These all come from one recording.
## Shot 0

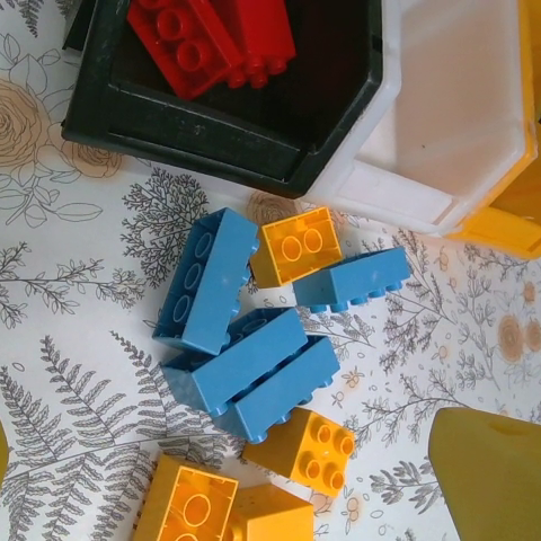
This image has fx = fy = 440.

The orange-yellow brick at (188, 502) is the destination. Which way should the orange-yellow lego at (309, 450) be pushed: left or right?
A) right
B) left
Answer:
B
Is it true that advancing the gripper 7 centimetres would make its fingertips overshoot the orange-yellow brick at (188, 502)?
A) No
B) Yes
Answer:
B
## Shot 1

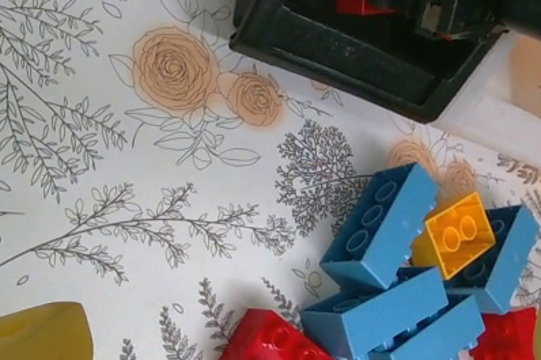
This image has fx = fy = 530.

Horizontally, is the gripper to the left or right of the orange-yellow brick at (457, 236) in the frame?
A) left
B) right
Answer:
A
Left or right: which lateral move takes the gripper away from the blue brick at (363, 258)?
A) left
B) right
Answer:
A
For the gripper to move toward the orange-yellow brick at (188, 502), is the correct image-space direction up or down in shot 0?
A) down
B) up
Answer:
A
